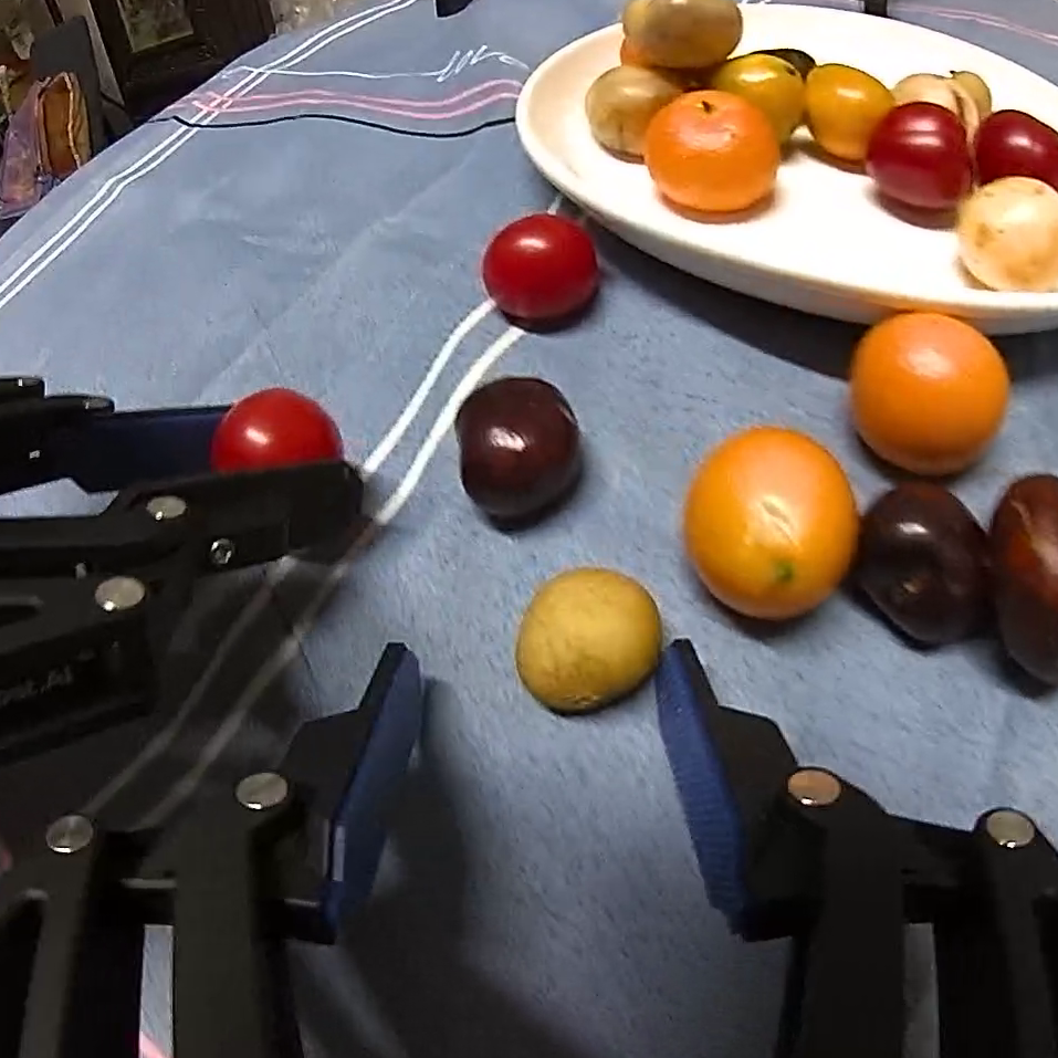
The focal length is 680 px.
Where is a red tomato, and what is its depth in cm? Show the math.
Position in the image: (540, 263)
Edge pixels: (483, 283), (596, 254)
Span in the image = √((596 - 483)² + (283 - 254)²) = 117 px
True span ≈ 3.3 cm
Distance from the camera = focal length × true span / span in the image = 680 × 3.3 / 117 = 19.2 cm
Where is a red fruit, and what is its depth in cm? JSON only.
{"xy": [921, 163], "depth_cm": 17.5}
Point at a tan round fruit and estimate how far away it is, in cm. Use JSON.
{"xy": [626, 98], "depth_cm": 21.6}
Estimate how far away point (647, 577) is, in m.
0.14
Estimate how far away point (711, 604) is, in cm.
13.4
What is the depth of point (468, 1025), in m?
0.09
